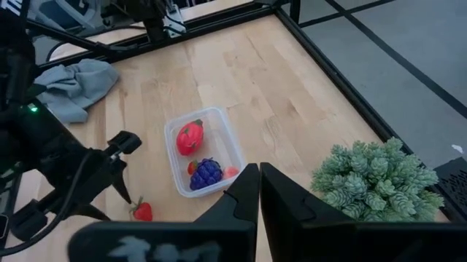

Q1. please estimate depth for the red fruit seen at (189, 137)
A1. 454mm

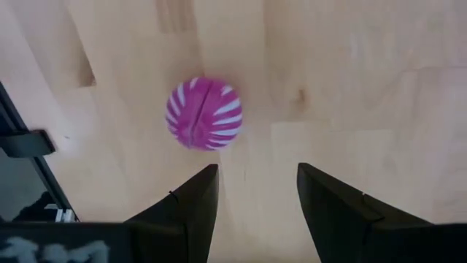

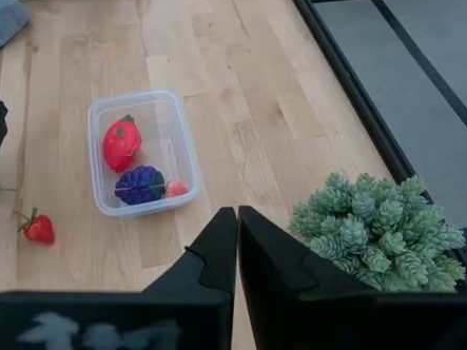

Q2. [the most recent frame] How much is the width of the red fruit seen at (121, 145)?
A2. 54mm

